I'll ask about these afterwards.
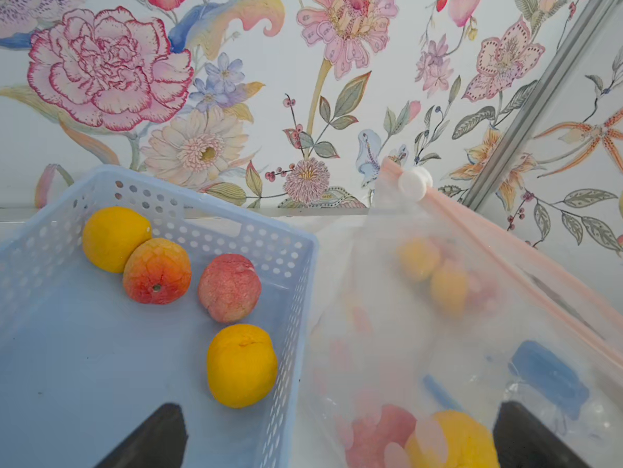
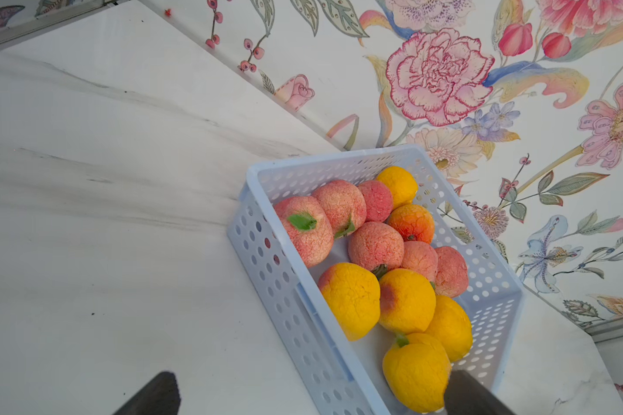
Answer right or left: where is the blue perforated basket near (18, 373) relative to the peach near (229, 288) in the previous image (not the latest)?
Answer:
left
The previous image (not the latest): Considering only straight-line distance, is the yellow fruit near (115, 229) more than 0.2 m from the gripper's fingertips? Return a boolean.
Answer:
True
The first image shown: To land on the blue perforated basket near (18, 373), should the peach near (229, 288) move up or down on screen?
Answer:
down
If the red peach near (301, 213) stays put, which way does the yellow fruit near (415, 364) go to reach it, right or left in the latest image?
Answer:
left
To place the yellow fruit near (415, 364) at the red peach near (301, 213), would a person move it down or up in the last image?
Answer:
up
